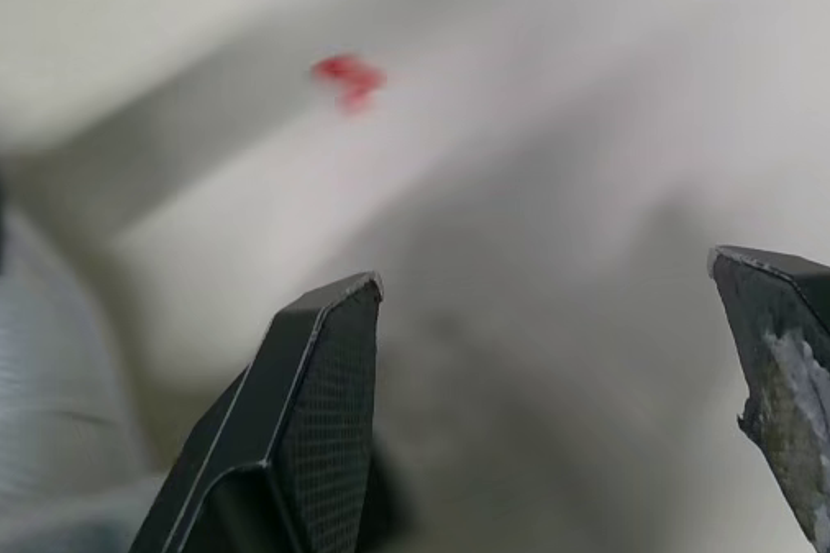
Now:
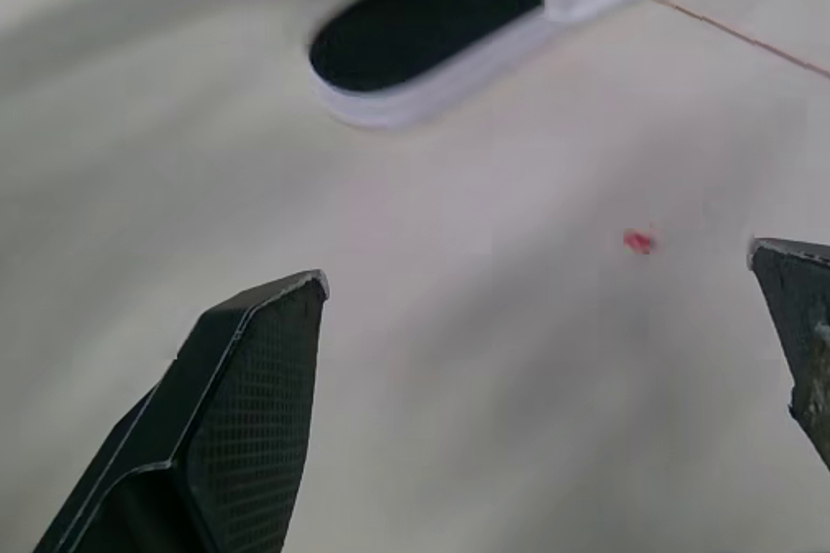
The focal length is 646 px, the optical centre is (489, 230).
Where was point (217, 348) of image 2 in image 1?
on the gripper
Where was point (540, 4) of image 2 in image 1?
out of view
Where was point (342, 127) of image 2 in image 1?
out of view
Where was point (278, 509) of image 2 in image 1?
on the gripper
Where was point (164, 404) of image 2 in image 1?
on the gripper
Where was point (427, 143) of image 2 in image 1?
out of view
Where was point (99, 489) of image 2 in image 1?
on the gripper
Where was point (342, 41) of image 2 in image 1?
out of view
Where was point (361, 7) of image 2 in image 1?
out of view
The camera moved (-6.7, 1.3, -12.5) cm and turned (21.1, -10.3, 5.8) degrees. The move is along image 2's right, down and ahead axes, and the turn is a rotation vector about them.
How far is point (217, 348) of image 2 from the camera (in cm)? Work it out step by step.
In image 1: it moves with the camera, so can't triangulate
Depth by eye ≈ 7.2 cm
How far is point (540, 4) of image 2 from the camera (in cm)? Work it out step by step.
In image 1: out of view, so can't triangulate
Depth by eye ≈ 30.8 cm
